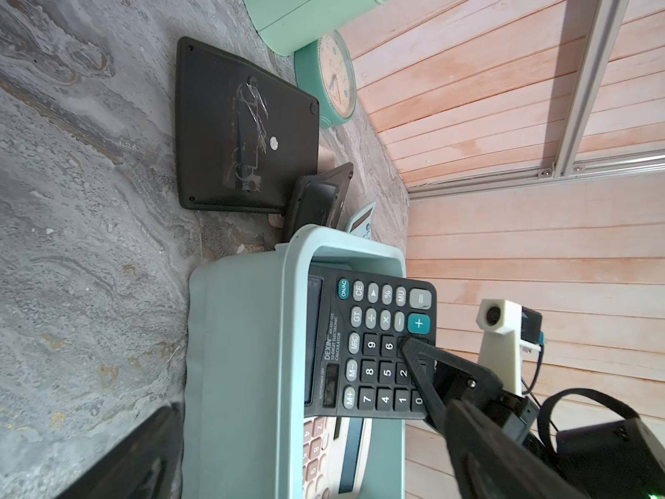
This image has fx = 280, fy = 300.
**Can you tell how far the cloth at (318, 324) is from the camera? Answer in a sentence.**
I'd need a view that shows the cloth, and this one doesn't.

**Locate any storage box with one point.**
(240, 366)

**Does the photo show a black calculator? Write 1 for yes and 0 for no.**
1

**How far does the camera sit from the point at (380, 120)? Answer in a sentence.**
The depth is 0.681 meters.

